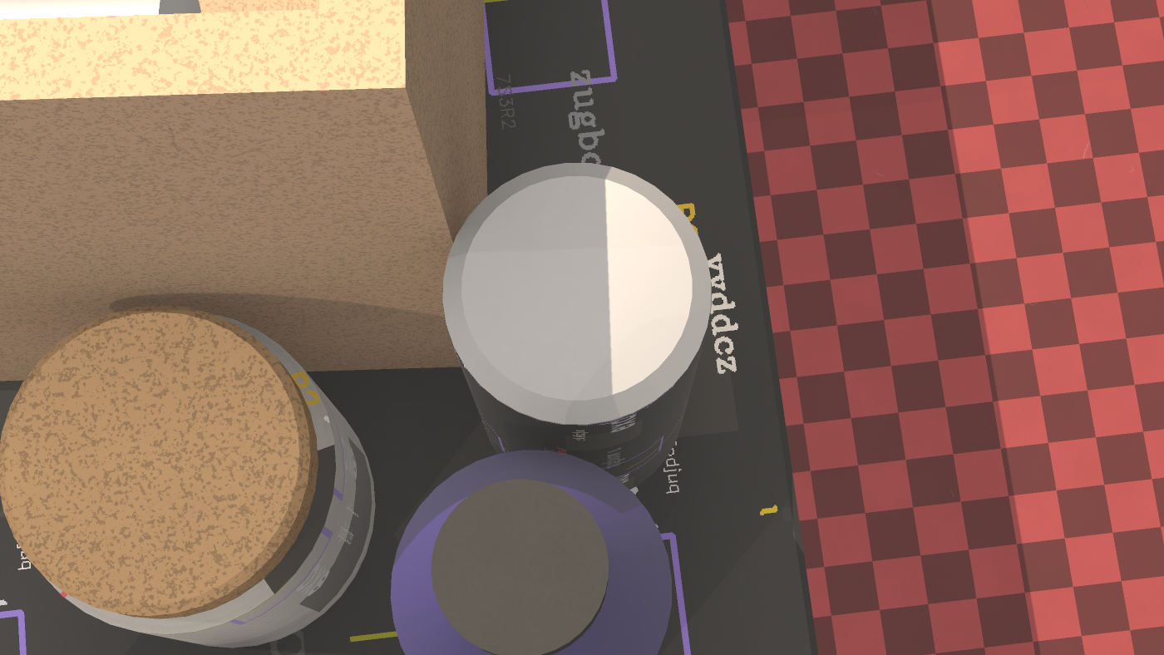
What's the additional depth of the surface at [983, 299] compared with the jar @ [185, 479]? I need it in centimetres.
96.5 centimetres.

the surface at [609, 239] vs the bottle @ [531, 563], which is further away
The surface at [609, 239].

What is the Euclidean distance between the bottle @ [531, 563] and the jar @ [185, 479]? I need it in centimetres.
10.7 centimetres.

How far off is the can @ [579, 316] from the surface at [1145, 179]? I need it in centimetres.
110.1 centimetres.

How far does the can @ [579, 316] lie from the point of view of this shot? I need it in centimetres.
35.8 centimetres.

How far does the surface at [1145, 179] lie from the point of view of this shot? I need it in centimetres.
137.1 centimetres.

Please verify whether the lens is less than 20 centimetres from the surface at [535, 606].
No.

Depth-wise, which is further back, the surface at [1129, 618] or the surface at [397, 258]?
The surface at [1129, 618].

